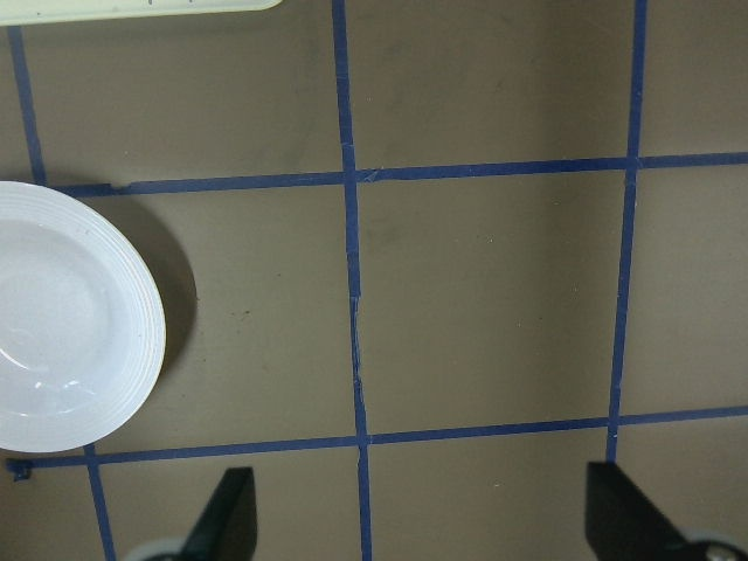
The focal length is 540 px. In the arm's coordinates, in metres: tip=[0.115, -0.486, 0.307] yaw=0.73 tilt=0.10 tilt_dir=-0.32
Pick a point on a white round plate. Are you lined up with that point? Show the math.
White round plate: pixel (82, 312)
Spot straight below the gripper: (372, 283)
Error right in the image: about -0.243 m
Error up in the image: about -0.017 m
Image right, in the arm's axes = (cos(yaw), sin(yaw)) = (cos(0.73), sin(0.73)) = (0.745, 0.667)
Image up, in the arm's axes = (-sin(yaw), cos(yaw)) = (-0.667, 0.745)
Move = error right * image right + error up * image up = -0.243 * (0.745, 0.667) + (-0.017) * (-0.667, 0.745) = (-0.170, -0.175) m
Target = tip + move = (0.115, -0.486) + (-0.170, -0.175) = (-0.055, -0.661) m
Distance to move = sqrt((-0.170)^2 + (-0.175)^2) = 0.244 m
Lined up (within 0.02 m)? 0.244 >= 0.02, so no
